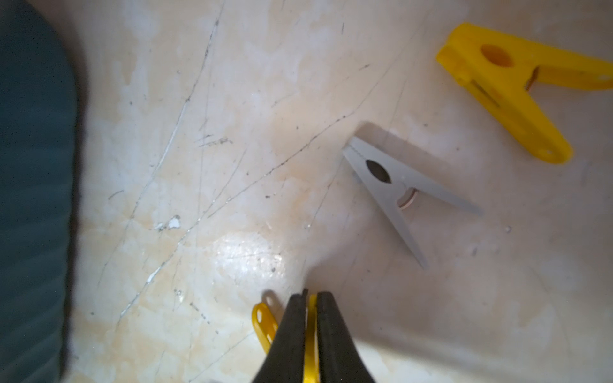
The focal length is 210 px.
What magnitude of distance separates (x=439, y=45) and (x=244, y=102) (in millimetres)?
81

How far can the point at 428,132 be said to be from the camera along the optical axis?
0.285 feet

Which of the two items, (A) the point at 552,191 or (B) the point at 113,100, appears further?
(B) the point at 113,100

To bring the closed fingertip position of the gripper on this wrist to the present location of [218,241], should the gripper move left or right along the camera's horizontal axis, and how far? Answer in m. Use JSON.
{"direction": "left", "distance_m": 0.049}

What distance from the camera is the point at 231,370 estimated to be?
115 millimetres

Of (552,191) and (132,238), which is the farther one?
(132,238)

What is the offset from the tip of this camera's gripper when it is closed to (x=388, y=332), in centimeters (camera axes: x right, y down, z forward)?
(3.3, 1.1, 0.5)

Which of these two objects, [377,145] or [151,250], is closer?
[377,145]

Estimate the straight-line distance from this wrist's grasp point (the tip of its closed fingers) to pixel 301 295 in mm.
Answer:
12

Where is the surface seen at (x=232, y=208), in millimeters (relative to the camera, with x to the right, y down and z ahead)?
(-36, 9, 103)

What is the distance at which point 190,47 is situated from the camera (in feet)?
0.316

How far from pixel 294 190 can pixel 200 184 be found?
4.7 cm

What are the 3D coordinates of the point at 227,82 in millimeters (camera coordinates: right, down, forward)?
(-36, -44, 96)

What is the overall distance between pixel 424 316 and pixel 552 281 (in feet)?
0.168

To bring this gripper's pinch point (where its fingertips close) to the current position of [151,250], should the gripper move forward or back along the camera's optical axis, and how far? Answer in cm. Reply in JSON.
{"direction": "forward", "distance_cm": 1.8}

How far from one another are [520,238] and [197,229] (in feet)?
0.467

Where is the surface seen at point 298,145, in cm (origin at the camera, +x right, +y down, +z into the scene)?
(-0.4, -1.8, 9.5)

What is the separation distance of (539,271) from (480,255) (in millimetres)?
23

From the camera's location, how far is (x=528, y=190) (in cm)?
8.4

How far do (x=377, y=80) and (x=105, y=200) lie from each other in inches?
5.70

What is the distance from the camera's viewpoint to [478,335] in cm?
9.4

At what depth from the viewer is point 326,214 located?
0.097 m

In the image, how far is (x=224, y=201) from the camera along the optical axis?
0.339ft

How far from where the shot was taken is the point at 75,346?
0.128m

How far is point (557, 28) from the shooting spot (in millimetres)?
77
